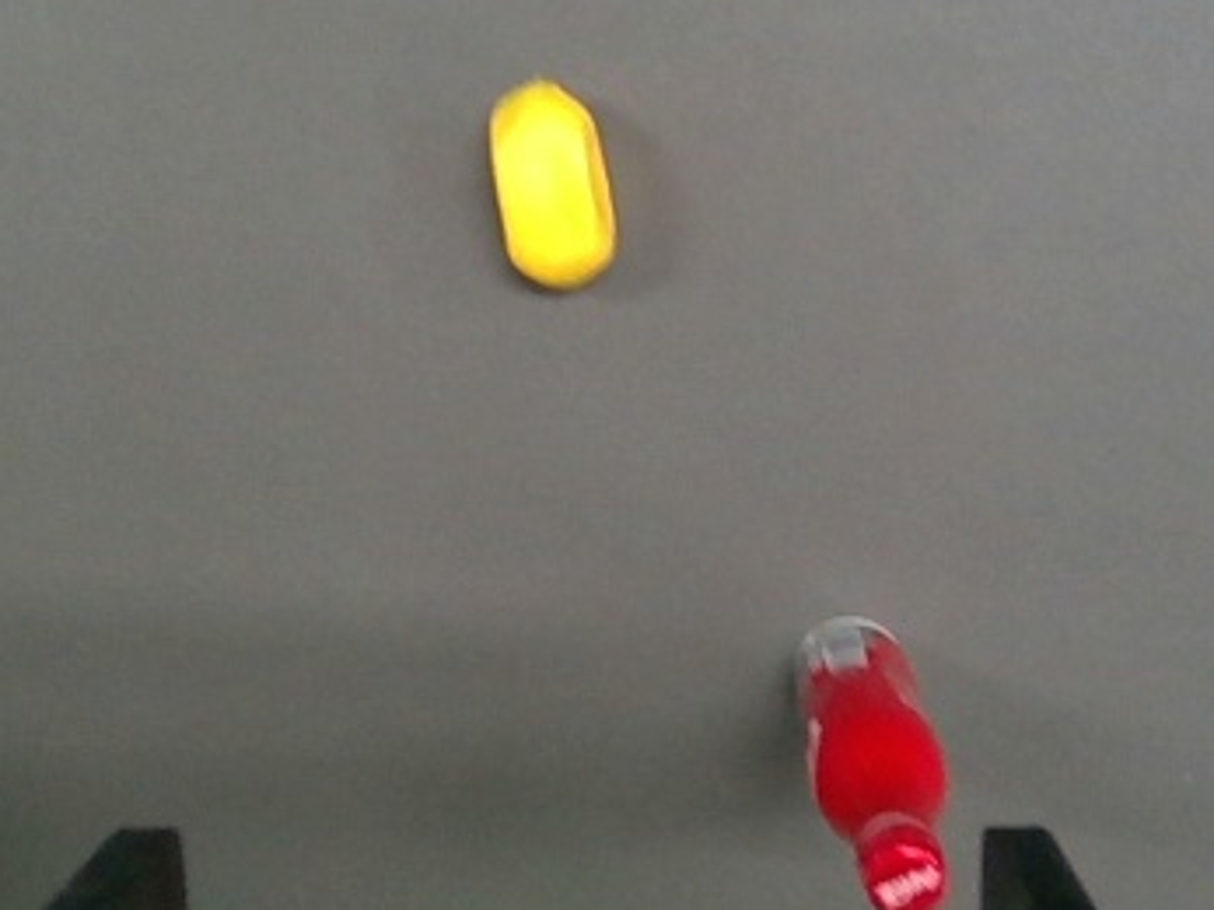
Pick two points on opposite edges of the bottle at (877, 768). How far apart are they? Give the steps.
Actual size ≈ 4.8 cm
Edges: (817, 791), (938, 745)
Size in pixels = √((938 - 817)² + (791 - 745)²) = 129 px
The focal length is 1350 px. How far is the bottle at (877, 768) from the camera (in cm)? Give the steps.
Distance from the camera = focal length · actual size / size in pixels = 1350 · 4.8 / 129 = 50.2 cm
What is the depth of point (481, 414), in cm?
60.3
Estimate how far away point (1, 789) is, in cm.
63.8
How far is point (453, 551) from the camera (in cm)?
61.4
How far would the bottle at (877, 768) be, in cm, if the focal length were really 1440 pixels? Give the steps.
Distance from the camera = focal length · actual size / size in pixels = 1440 · 4.8 / 129 = 53.6 cm
